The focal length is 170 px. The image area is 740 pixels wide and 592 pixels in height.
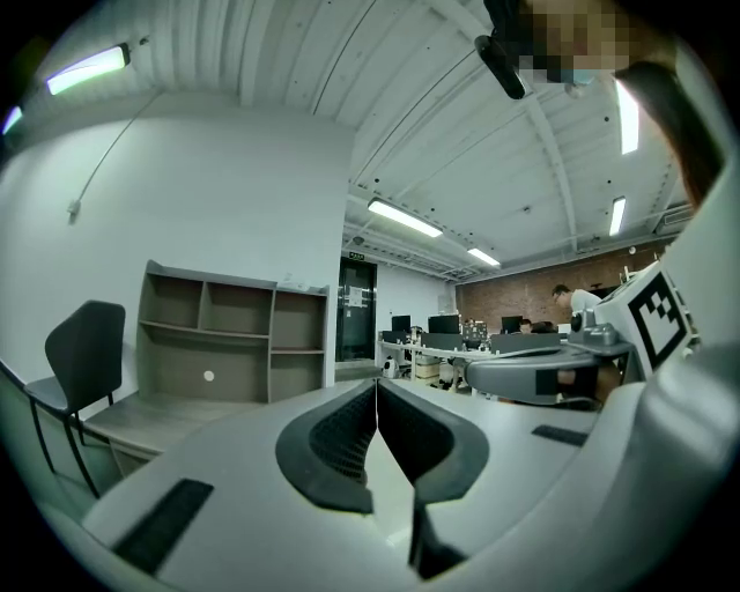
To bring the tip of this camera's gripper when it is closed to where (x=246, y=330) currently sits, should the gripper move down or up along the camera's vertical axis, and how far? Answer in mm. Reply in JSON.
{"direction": "down", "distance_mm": 125}

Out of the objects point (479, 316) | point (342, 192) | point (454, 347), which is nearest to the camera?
point (342, 192)

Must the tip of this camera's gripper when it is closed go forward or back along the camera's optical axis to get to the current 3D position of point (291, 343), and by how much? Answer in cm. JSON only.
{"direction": "forward", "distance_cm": 72.5}

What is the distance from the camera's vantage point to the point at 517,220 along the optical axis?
229.5 cm

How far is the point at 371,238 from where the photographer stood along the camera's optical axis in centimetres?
321.0

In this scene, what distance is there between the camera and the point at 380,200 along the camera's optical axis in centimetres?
181.5

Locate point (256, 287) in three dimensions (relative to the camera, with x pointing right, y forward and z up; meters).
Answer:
(-0.546, 0.755, 0.030)

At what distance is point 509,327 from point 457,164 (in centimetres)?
372.0

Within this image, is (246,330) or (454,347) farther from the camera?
(454,347)

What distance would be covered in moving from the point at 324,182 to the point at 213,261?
870mm

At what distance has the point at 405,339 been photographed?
124.91 inches

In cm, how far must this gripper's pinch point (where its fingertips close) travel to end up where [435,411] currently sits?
5.0

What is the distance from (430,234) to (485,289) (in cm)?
328.5

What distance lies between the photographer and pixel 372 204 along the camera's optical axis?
182.3 centimetres

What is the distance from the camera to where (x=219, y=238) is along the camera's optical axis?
727mm

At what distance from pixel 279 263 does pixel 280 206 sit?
14.26 inches

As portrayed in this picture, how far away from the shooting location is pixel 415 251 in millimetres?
3554

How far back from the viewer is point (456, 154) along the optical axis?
142.4 cm

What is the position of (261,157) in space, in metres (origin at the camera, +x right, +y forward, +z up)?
(-0.713, 0.873, 0.908)

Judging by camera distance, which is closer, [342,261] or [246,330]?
[246,330]

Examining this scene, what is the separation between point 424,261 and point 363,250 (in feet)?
5.465

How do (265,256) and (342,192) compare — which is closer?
(265,256)

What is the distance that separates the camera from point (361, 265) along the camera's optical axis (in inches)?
157.17

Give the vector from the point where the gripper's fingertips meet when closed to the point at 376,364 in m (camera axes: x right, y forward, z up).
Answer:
(0.161, 3.652, -1.565)

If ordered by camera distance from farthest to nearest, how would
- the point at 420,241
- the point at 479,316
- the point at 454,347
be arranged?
the point at 479,316, the point at 420,241, the point at 454,347

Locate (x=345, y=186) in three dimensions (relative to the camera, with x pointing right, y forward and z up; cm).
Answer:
(-17.5, 115.7, 79.0)

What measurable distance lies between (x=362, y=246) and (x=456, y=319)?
2.410 m
